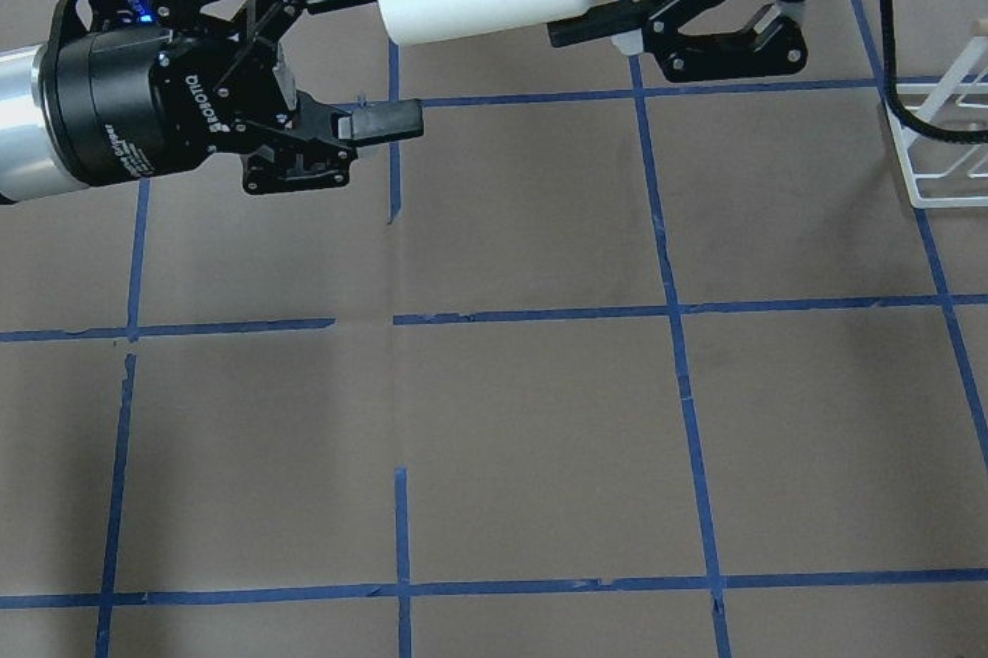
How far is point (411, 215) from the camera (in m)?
0.931
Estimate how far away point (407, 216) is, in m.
0.929
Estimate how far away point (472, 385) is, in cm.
85.5
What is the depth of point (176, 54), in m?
0.460
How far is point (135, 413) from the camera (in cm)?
86.3
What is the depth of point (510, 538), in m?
0.797
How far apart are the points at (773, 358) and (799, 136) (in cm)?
23.9
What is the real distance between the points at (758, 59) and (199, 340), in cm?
58.0
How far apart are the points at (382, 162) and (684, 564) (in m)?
0.458
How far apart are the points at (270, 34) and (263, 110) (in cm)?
5.2
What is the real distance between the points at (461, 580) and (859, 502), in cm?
33.0
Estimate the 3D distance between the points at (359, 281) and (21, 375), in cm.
31.6
